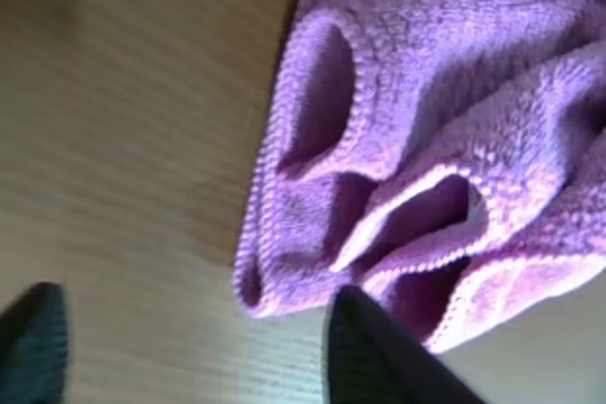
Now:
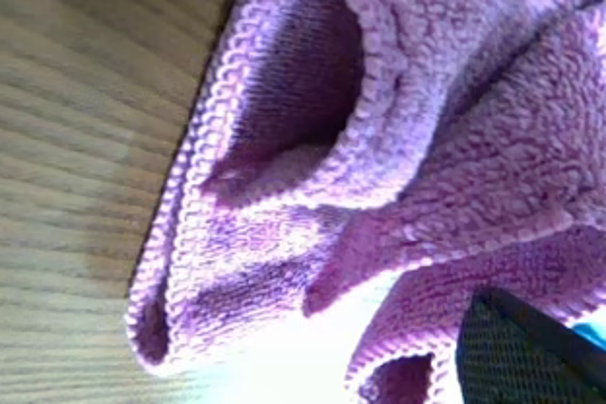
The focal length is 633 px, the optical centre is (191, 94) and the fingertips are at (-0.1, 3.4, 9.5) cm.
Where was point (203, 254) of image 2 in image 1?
[281, 221]
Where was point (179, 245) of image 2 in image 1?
[264, 213]
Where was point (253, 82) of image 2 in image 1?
[301, 92]
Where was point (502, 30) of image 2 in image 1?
[466, 56]
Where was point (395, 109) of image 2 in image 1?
[378, 95]
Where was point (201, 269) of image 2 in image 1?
[280, 233]
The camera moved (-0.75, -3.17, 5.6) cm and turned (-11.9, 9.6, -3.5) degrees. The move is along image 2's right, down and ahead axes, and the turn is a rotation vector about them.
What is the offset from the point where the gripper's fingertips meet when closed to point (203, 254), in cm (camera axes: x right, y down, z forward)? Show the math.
Same point in image 1: (281, 221)
Lens distortion: small
With the camera's turn undone = (281, 221) rotated by (11.9, -9.6, 3.5) degrees = (170, 89)
Parallax in y = 89 − 254 = -165 px
Pixels from centre = 89 − 94 = -5 px
Depth = (focal length × move down − pixels from centre × move ahead) / parallax = (633 × (-3.17) − (-5) × 5.6) / (-165) = (-2006.61 − (-28)) / (-165) = -1978.61 / (-165) = 12.0 cm
Right of the camera = (x − centre x) × depth / focal length = (203 − 191) × 12.0 / 633 = 0.2 cm
Down from the camera = (y − centre y) × depth / focal length = (254 − 94) × 12.0 / 633 = 3.0 cm
From the fingertips = (right, down, depth) − fingertips = (0.2, 3.0, 12.0) − (-0.1, 3.4, 9.5) = (0.3, -0.4, 2.5) cm
Would closing now pinch that exact spot? no
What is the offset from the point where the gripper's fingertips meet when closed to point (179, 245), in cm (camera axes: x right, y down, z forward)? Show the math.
Same point in image 1: (264, 213)
Lens distortion: small
With the camera's turn undone = (264, 213) rotated by (11.9, -9.6, 3.5) degrees = (154, 81)
Parallax in y = 81 − 245 = -164 px
Pixels from centre = 81 − 94 = -13 px
Depth = (focal length × move down − pixels from centre × move ahead) / parallax = (633 × (-3.17) − (-13) × 5.6) / (-164) = (-2006.61 − (-72.8)) / (-164) = -1933.81 / (-164) = 11.8 cm
Right of the camera = (x − centre x) × depth / focal length = (179 − 191) × 11.8 / 633 = -0.2 cm
Down from the camera = (y − centre y) × depth / focal length = (245 − 94) × 11.8 / 633 = 2.8 cm
From the fingertips = (right, down, depth) − fingertips = (-0.2, 2.8, 11.8) − (-0.1, 3.4, 9.5) = (-0.1, -0.6, 2.3) cm
Would closing now pinch that exact spot? no
